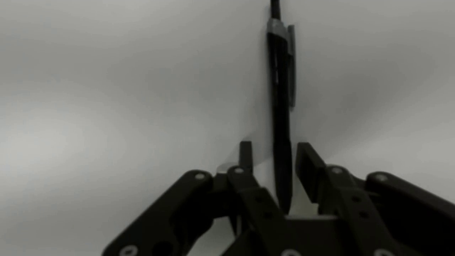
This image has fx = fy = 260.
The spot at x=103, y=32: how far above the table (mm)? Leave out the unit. 0
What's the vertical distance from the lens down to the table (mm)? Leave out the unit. 152
